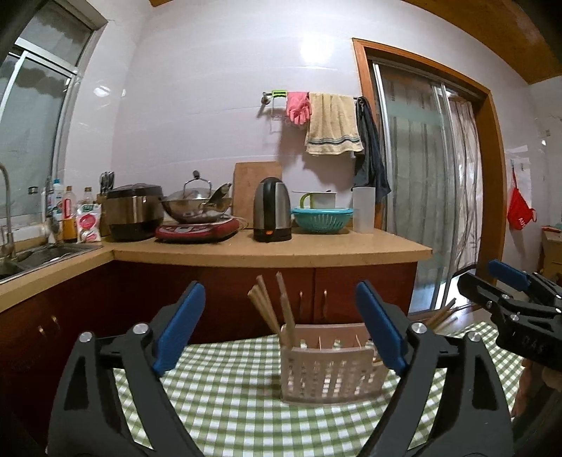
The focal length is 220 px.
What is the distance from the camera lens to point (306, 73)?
42.11 inches

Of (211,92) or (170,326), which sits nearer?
(170,326)

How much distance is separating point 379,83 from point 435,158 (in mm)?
745

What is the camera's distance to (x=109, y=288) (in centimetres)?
58.4

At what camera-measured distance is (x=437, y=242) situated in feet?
4.58

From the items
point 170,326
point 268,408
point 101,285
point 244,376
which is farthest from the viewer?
point 101,285

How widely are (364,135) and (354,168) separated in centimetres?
19.6

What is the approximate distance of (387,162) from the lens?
121.1 cm

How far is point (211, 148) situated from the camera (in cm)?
112.7

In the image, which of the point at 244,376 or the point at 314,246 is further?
the point at 314,246

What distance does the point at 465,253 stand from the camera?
147.2 centimetres

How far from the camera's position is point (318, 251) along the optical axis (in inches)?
25.30

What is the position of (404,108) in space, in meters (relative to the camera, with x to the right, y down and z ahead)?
(0.974, -0.934, 1.319)

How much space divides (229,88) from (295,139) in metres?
0.52

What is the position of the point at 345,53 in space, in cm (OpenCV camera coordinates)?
(42.9, -113.8, 104.1)

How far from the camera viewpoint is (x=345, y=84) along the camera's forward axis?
1.07m

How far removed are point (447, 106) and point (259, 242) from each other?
1.78m
